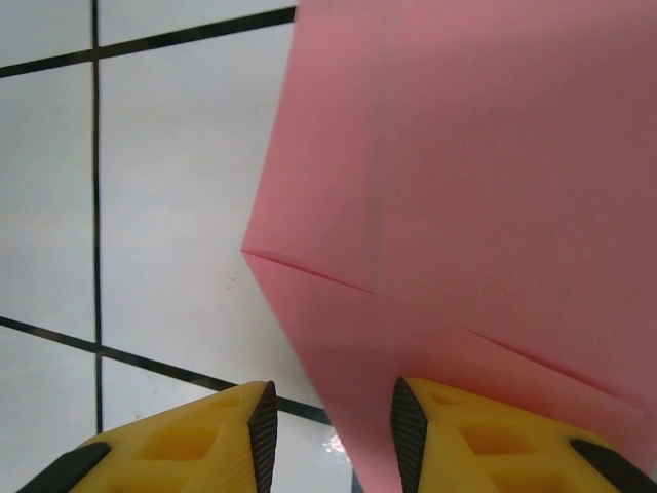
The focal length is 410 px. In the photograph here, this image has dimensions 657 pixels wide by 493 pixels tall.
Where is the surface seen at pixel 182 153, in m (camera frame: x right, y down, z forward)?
(-0.043, -0.029, 0.118)

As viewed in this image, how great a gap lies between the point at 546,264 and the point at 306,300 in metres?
0.055

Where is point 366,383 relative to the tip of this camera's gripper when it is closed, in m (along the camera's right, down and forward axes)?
(0.007, -0.003, 0.004)

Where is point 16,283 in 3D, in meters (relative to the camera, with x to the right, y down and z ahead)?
(-0.126, 0.013, 0.163)

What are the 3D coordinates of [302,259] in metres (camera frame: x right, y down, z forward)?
(-0.007, 0.002, 0.103)

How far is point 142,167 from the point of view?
0.126m

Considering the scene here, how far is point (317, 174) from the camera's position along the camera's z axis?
9.9 cm

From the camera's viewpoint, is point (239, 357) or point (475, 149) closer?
point (475, 149)

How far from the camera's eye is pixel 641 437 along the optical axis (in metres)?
0.074

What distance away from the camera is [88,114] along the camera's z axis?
5.34 inches

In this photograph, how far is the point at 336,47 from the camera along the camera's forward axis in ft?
0.312

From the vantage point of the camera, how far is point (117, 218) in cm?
13.3

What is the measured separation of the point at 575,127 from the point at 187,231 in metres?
0.100

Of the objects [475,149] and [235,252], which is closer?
[475,149]

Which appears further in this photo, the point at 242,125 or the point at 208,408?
the point at 242,125

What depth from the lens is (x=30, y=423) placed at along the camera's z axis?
0.166 metres

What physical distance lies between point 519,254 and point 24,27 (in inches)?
7.27

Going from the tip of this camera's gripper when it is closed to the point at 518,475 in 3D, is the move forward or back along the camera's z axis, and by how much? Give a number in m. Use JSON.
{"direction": "back", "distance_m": 0.036}

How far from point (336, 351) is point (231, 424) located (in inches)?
1.46

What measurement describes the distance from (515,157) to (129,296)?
0.395 ft

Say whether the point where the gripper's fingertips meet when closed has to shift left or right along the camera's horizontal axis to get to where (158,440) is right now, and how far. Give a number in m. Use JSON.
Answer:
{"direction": "left", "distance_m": 0.031}

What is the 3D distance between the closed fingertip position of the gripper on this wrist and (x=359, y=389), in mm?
8

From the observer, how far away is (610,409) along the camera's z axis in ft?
0.249

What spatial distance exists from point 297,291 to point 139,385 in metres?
0.071

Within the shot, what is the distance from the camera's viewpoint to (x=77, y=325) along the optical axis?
0.482 feet
